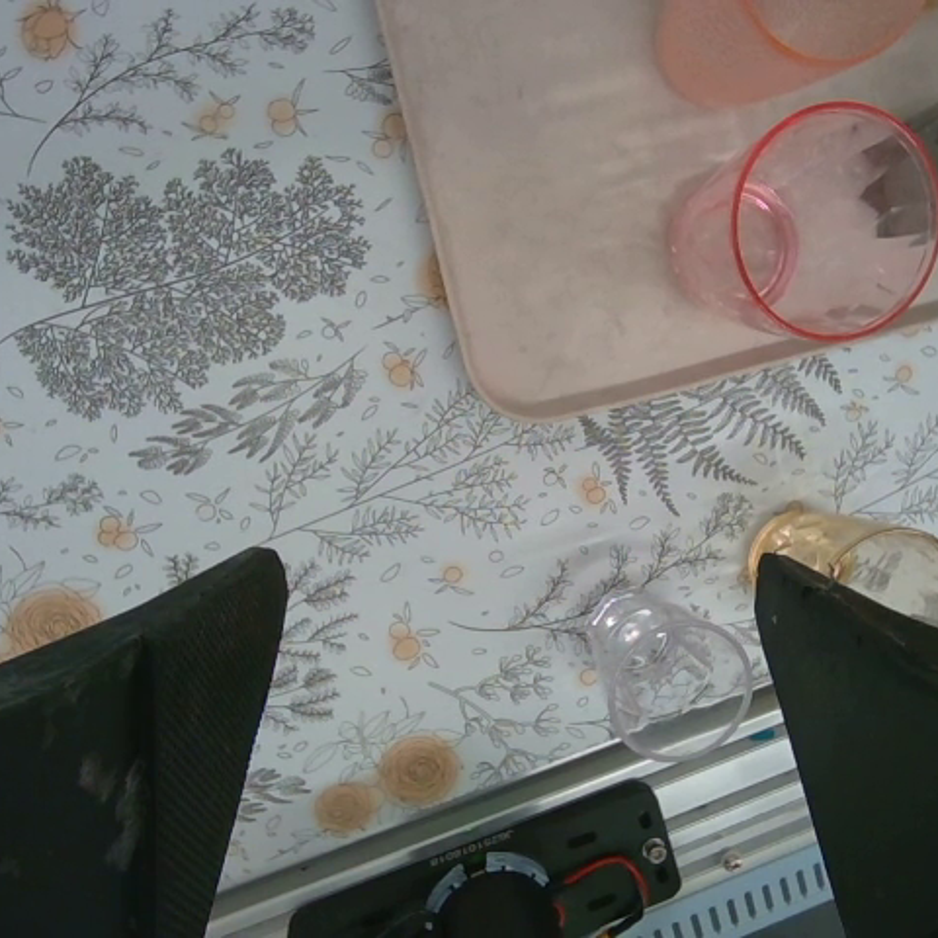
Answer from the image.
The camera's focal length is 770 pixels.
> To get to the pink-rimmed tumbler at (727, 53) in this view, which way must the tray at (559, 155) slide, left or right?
right
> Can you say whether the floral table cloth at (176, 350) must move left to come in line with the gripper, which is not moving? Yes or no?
No.
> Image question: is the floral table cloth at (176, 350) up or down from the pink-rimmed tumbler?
down
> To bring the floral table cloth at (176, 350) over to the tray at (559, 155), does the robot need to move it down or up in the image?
up
